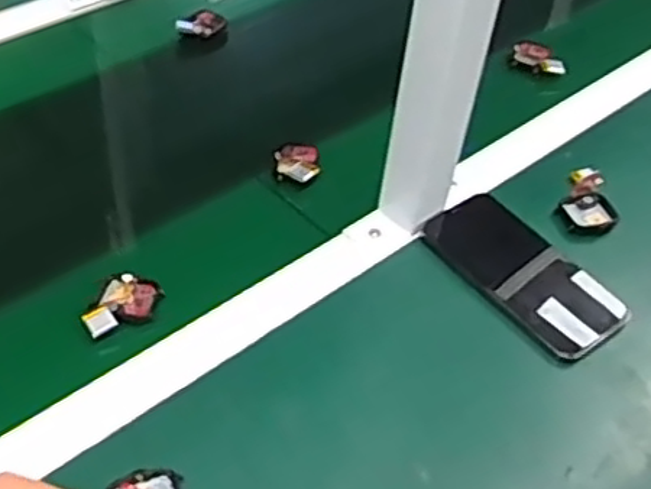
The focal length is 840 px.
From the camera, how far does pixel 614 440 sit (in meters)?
0.544

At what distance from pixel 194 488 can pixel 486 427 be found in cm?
19.2

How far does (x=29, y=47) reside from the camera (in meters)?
1.196

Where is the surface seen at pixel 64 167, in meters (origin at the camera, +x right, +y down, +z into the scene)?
(-0.379, -0.112, 1.219)

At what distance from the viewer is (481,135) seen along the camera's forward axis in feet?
2.901

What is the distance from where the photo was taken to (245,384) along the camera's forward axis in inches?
21.72

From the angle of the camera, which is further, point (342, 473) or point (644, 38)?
point (644, 38)

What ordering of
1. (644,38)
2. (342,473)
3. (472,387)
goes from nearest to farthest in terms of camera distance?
(342,473) < (472,387) < (644,38)

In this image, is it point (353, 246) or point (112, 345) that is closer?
point (112, 345)

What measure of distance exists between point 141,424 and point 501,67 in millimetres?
521

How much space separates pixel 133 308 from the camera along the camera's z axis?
58.6 cm

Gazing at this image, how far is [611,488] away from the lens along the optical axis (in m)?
0.527

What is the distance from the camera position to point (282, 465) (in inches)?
20.13

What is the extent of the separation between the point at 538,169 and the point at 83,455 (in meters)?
0.430

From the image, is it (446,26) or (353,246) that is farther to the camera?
(353,246)

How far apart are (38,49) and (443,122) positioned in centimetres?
79.8

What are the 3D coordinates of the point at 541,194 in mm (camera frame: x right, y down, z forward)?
(177, -41, 694)

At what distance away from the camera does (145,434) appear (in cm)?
52.4

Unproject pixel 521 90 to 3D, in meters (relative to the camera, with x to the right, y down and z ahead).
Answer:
(0.194, -0.152, 0.843)

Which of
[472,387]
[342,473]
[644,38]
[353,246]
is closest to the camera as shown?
[342,473]

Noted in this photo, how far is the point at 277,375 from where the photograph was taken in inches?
21.99

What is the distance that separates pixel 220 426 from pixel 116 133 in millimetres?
559

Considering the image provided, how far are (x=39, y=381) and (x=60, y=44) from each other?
2.525 feet
